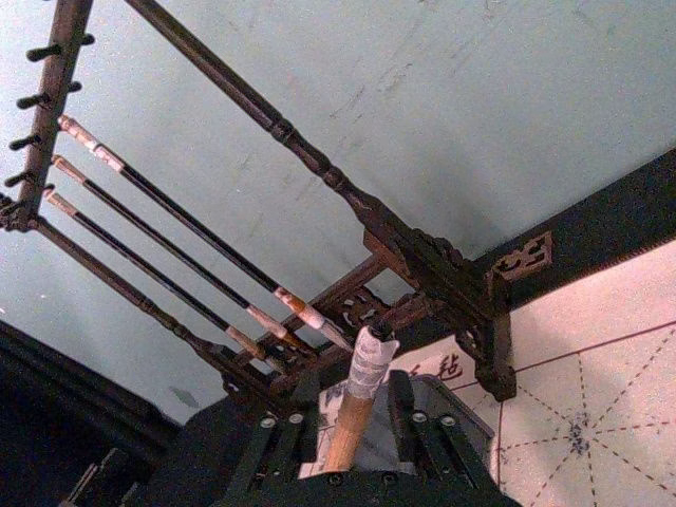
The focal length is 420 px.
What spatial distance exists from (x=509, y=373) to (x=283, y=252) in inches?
11.18

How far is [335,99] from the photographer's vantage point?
334 mm

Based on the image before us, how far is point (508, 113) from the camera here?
29.9cm

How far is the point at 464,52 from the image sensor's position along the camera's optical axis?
0.929 feet

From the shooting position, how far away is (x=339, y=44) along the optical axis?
0.306 metres

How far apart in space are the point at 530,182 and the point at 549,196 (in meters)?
0.020

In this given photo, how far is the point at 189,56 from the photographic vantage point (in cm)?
22.4

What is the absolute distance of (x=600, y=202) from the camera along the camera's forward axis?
0.299 meters

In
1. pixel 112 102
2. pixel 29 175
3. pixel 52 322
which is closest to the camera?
pixel 29 175

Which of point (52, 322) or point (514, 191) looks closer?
point (514, 191)

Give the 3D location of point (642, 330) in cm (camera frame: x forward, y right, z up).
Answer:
(20.8, 15.5, -3.9)

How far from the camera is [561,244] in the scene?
0.991 ft

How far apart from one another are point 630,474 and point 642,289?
99 mm

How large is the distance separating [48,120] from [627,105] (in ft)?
1.287

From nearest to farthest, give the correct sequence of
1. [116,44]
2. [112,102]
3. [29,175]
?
[29,175] < [116,44] < [112,102]

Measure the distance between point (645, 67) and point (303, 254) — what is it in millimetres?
329

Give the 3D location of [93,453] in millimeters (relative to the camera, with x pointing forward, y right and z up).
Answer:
(872, -512, -423)

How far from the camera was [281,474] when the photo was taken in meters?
0.113

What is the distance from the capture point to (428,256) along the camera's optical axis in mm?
262

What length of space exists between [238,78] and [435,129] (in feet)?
0.533

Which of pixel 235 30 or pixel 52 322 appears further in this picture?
pixel 52 322

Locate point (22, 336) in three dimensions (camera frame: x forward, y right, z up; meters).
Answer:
(0.865, -0.657, -0.173)

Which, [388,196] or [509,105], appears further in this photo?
[388,196]
